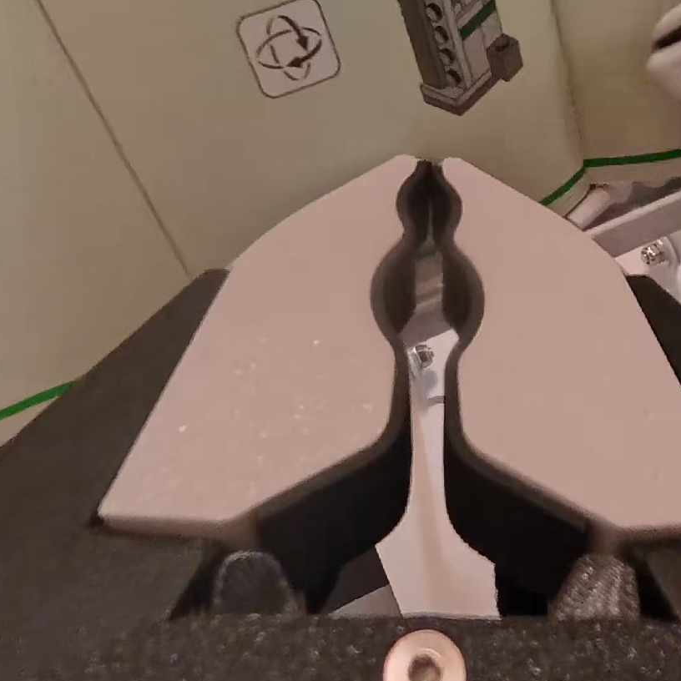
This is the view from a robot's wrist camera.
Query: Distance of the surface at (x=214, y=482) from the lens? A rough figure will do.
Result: Roughly 3 inches from the viewpoint.
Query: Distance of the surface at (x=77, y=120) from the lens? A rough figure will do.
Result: Roughly 5 inches from the viewpoint.
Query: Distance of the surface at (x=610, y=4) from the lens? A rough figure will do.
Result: Roughly 5 inches from the viewpoint.
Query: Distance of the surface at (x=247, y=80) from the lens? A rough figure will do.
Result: Roughly 5 inches from the viewpoint.
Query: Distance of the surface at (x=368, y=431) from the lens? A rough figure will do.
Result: Roughly 3 inches from the viewpoint.
